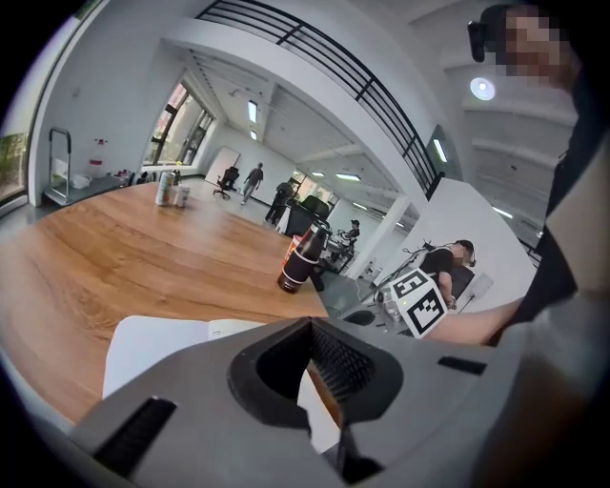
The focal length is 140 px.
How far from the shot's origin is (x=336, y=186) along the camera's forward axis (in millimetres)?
4522

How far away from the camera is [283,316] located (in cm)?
37.6

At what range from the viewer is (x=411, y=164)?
2.596m

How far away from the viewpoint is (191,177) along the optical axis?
3.924m

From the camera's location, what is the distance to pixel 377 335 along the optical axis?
0.070m

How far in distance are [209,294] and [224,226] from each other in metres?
0.440

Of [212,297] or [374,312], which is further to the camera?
[212,297]

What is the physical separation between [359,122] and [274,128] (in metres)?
2.918

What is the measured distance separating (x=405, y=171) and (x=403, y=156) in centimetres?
34.6

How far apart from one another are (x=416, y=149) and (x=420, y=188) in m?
0.921

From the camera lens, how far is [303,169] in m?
4.552

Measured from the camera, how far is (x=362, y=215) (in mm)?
4679

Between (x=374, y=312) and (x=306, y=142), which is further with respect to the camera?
(x=306, y=142)

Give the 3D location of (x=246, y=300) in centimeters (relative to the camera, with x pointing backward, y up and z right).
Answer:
(-35.6, -14.7, -16.5)

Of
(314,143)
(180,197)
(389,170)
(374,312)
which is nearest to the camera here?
(374,312)

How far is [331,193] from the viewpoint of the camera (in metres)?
4.583

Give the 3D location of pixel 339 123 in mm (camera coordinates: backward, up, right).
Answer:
(-1782, 1881, 487)
